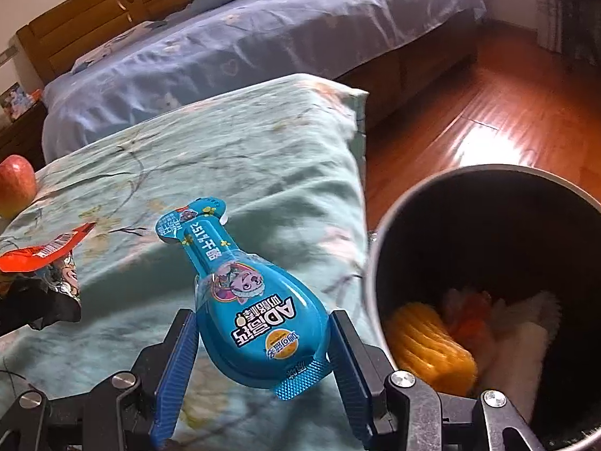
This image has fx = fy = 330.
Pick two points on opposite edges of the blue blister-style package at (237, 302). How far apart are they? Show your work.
Physical size ≈ 4.0 cm
Endpoints: (200, 338), (276, 265)
Size in pixels = sqrt((276 - 200)^2 + (338 - 265)^2) = 105 px
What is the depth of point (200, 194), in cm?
24.9
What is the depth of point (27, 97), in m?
1.723
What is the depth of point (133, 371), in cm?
8.1
